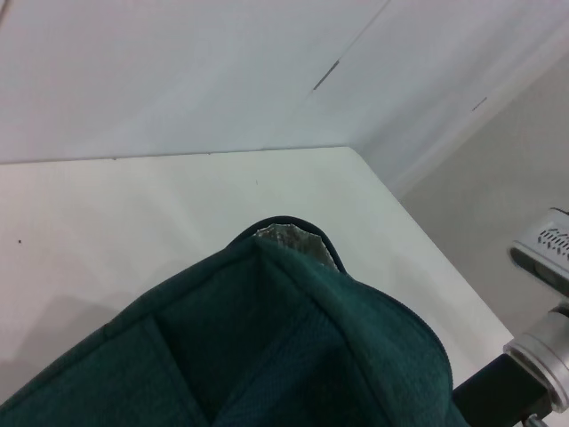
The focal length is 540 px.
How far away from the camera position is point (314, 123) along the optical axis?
0.703m

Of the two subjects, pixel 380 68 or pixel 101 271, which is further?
pixel 380 68

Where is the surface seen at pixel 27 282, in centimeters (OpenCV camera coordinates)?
(-16.3, 4.3, 35.4)

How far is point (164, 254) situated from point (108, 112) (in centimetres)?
12.2

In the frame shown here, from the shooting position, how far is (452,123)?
1.184 meters

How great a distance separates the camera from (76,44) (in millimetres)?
346

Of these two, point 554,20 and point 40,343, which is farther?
point 554,20

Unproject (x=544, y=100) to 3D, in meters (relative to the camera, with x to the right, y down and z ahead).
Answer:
(0.671, -0.294, 1.383)

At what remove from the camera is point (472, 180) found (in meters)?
1.495

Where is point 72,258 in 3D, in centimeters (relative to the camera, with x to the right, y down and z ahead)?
(-14.8, 3.0, 39.0)

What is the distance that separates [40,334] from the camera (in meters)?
0.337

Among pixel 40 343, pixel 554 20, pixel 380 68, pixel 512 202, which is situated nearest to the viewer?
pixel 40 343

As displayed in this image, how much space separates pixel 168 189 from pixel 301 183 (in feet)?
0.734

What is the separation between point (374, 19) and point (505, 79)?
70.3cm

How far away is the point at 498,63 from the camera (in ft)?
3.299

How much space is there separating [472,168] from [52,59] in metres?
1.328

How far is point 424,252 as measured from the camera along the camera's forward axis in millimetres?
798

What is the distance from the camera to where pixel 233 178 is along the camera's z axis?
0.593m

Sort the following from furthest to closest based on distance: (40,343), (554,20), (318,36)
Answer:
(554,20) > (318,36) > (40,343)

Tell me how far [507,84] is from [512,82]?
26 millimetres

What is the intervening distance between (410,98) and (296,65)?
1.209 ft

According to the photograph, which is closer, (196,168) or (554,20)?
(196,168)

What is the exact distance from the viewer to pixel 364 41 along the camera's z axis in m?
0.589
